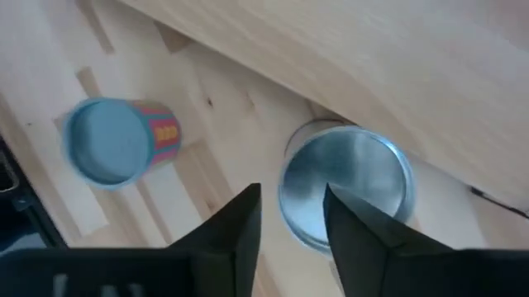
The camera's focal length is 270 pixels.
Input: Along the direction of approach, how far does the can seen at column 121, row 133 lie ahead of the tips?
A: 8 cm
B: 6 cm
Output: A
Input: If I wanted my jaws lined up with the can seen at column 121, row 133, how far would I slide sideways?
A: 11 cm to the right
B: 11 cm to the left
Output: B
